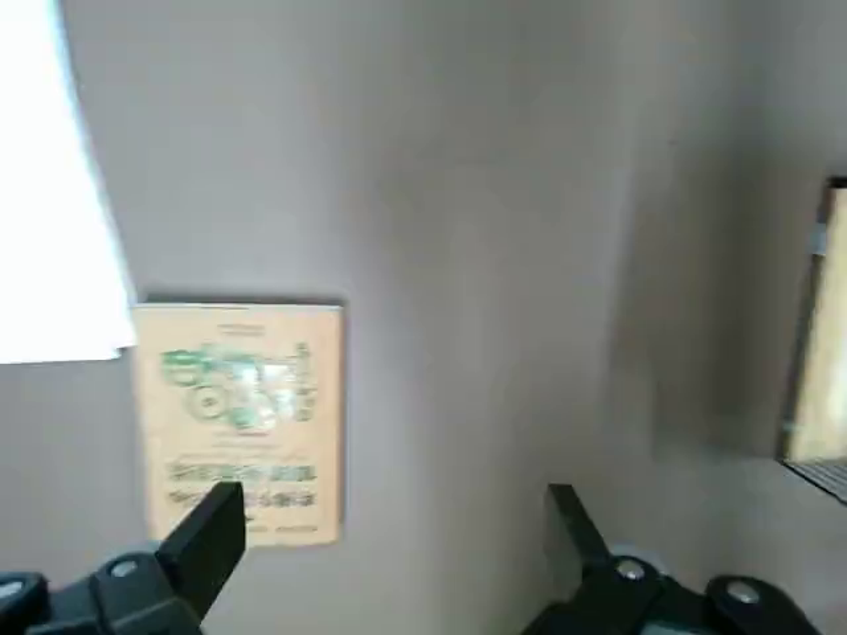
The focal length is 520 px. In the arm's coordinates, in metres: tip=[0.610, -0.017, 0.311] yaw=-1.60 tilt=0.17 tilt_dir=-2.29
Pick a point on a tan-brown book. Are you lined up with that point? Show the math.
Tan-brown book: pixel (240, 423)
Where the gripper would land: (376, 301)
Offset right in the picture ≈ -0.124 m
Offset up in the picture ≈ -0.106 m
Picture right, in the arm's axes = (cos(yaw), sin(yaw)) = (cos(-1.60), sin(-1.60)) = (-0.029, -1.000)
Picture up, in the arm's axes = (-sin(yaw), cos(yaw)) = (1.000, -0.029)
Move = offset right × picture right + offset up × picture up = -0.124 × (-0.029, -1.000) + (-0.106) × (1.000, -0.029) = (-0.102, 0.127) m
Goal = tip + move = (0.610, -0.017) + (-0.102, 0.127) = (0.508, 0.110) m
Length of the move = √((-0.102)² + 0.127²) = 0.163 m
Lined up (within 0.02 m)? 0.163 ≥ 0.02, so no
